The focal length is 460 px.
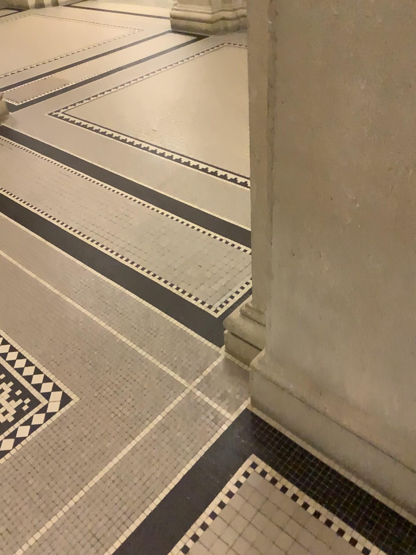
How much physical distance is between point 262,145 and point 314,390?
2.39 ft

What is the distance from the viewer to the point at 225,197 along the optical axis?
2695mm

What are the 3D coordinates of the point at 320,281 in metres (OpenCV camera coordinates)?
(0.28, 0.02, 1.12)

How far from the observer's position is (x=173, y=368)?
5.85 ft

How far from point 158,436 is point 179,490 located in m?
0.20

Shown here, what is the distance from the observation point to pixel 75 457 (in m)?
1.52

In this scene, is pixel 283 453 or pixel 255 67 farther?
pixel 283 453

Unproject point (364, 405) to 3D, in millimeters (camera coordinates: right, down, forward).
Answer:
(428, 364, 1254)

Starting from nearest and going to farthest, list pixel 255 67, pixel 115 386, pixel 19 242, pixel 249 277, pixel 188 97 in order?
pixel 255 67 < pixel 115 386 < pixel 249 277 < pixel 19 242 < pixel 188 97

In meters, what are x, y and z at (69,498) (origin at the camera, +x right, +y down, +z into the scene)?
(-0.43, 0.70, 1.42)

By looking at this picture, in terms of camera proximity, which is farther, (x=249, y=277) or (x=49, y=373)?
(x=249, y=277)

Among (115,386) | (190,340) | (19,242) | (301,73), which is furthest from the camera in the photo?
(19,242)

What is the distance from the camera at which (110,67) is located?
4914 millimetres

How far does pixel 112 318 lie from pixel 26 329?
38 cm

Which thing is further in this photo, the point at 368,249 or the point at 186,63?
the point at 186,63

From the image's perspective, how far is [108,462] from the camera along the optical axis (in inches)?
59.3

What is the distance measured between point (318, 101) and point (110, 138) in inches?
113

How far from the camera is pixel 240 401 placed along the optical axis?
1.64m

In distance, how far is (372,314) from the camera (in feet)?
3.47

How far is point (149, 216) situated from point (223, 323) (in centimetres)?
97

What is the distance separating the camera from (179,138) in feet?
11.1

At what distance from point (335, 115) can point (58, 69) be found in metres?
4.87

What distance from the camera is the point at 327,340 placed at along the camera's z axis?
1.22 metres
